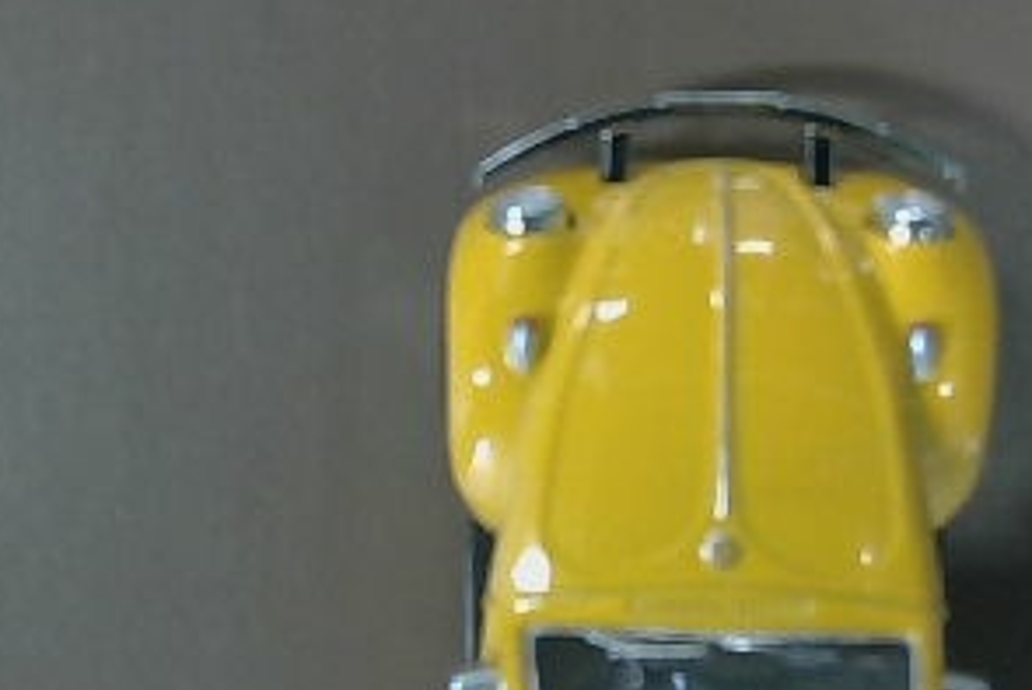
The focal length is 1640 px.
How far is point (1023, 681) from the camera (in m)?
0.175
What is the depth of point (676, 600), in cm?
13.1
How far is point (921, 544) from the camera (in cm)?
13.4
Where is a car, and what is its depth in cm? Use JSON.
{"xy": [722, 323], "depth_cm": 13.7}
